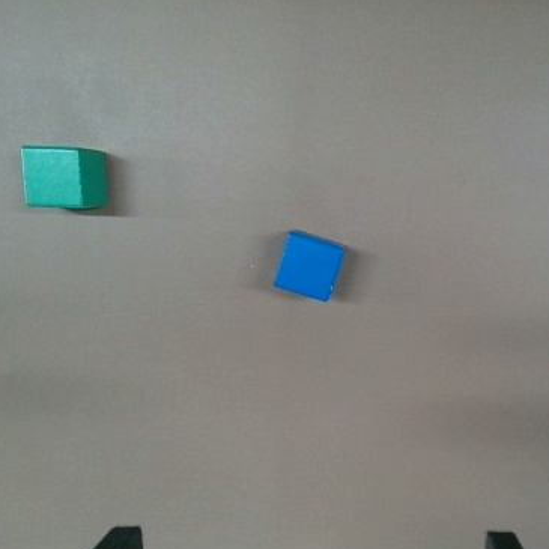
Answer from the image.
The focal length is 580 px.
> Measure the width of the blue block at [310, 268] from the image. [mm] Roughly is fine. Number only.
49
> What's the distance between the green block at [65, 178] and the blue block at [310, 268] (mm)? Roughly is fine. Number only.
216
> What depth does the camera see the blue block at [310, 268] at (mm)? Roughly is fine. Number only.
506
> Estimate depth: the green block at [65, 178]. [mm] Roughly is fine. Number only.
480
